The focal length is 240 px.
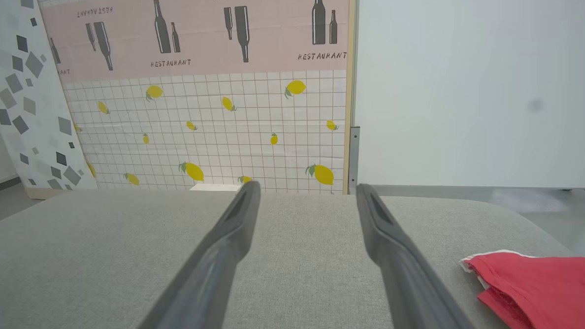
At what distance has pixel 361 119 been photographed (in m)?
1.059

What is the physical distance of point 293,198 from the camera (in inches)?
19.47

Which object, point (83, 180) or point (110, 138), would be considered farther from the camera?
point (83, 180)

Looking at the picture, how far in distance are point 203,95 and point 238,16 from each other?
315 millimetres

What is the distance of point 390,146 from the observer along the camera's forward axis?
42.44 inches

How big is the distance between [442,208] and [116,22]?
1.235 metres

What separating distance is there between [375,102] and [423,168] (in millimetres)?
375

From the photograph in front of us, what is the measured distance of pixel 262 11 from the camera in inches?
32.90

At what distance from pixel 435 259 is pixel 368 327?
0.465 feet

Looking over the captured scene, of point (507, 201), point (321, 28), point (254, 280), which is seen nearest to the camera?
point (254, 280)

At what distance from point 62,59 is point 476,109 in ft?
5.707

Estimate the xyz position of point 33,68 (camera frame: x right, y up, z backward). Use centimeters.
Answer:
(-114.0, 42.3, -105.2)

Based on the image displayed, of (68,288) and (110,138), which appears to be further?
(110,138)

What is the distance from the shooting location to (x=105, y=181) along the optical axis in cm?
121.4

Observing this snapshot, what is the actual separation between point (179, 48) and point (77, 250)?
805mm

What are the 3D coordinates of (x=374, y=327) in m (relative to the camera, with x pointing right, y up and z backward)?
(0.082, -0.161, -0.234)

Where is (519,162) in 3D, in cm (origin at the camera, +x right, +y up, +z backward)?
(99.1, 0.8, -100.9)

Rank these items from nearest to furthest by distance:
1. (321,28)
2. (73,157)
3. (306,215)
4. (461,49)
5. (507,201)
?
1. (306,215)
2. (321,28)
3. (461,49)
4. (507,201)
5. (73,157)

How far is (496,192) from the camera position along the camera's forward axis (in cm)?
108.4

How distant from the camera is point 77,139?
1143mm

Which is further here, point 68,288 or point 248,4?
point 248,4

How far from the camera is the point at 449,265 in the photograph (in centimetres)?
30.2

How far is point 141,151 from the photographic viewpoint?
1114 millimetres
